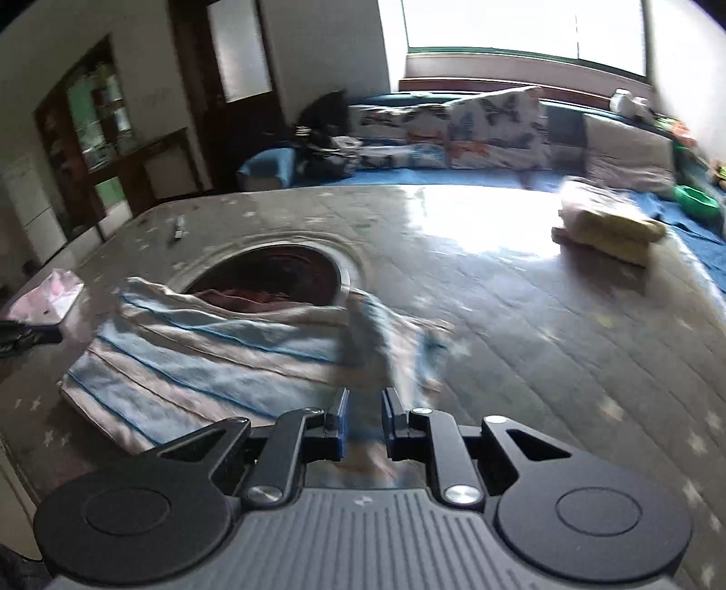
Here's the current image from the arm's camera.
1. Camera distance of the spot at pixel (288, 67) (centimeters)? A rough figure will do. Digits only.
175
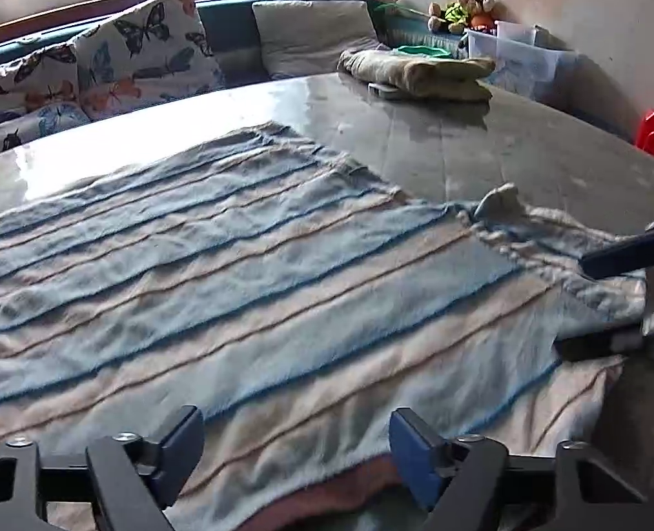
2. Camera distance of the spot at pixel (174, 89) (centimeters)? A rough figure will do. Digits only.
175
